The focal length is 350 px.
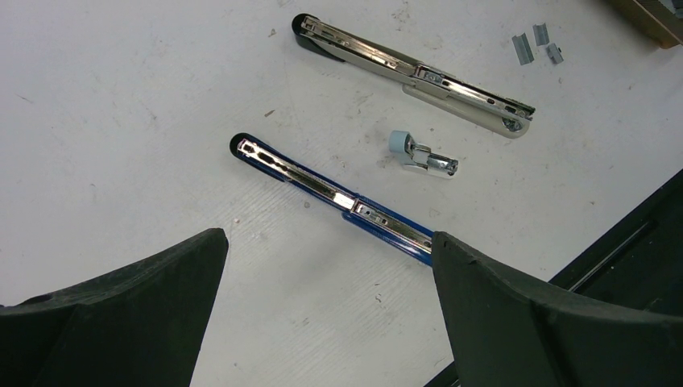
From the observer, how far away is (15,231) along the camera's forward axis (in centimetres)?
36.1

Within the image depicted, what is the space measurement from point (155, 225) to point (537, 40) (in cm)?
49.0

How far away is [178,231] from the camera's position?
37.4 centimetres

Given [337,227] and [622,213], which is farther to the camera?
[622,213]

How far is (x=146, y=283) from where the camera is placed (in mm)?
89

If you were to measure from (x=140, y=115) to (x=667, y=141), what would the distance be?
621 mm

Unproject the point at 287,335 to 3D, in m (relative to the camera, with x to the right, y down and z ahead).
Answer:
(-0.056, 0.149, 0.377)

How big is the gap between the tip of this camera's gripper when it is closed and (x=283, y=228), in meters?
0.240

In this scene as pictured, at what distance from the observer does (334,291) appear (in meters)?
0.383

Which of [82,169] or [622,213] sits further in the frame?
[622,213]

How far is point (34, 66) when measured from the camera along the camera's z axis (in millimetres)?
372

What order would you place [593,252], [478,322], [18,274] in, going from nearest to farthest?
1. [478,322]
2. [18,274]
3. [593,252]

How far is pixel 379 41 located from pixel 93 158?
1.121ft

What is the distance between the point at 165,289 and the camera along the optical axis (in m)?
0.098

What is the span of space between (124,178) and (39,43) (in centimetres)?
17.3

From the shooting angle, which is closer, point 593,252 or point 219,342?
point 219,342

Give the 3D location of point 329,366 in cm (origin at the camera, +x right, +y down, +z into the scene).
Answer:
(-1.1, 18.4, 37.9)

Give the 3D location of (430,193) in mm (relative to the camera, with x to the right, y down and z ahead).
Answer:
(104, -5, 397)

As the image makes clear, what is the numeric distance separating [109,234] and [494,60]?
1.563 ft

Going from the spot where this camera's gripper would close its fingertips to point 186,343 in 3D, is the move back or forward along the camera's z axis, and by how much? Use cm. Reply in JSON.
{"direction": "back", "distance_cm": 3.7}

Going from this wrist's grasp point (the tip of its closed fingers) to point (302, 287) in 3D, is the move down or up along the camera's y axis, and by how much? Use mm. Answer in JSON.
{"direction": "down", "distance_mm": 81}

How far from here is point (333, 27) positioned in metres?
0.383

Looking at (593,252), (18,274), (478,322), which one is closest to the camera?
(478,322)

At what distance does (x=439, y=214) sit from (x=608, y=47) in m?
0.299

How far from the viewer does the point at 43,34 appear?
37.4 cm

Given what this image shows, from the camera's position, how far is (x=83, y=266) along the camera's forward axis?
0.365 meters

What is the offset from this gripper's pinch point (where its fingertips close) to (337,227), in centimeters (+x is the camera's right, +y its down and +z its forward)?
(0.3, 1.6, 23.8)
